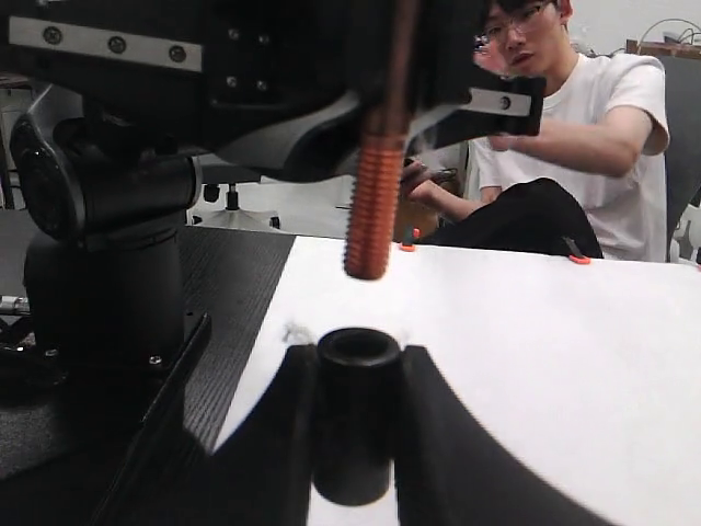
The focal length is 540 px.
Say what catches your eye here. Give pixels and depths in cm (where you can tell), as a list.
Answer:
- person (570,144)
- black sleeve (356,421): 10.5 cm

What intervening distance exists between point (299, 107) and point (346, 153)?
1.40 inches

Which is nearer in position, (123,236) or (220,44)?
(220,44)

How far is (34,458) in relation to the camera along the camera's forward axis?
0.937 feet

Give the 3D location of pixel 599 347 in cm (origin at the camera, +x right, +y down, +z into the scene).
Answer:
(20.0, 9.0, 44.3)

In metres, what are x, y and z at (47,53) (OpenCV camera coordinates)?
(-0.078, -0.047, 0.136)

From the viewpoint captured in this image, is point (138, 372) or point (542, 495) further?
point (138, 372)

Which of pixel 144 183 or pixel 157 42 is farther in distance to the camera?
pixel 144 183

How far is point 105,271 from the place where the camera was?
0.33 meters

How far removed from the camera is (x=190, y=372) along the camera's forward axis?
37.2 cm

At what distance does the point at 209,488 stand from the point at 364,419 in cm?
4.3

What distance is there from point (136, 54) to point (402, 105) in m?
0.08

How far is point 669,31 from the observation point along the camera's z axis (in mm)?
2324

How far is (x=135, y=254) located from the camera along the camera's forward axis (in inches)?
13.05

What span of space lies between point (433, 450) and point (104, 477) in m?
0.26

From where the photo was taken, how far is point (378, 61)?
0.311 feet

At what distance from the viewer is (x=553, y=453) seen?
32.7cm

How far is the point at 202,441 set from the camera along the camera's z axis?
0.31 meters
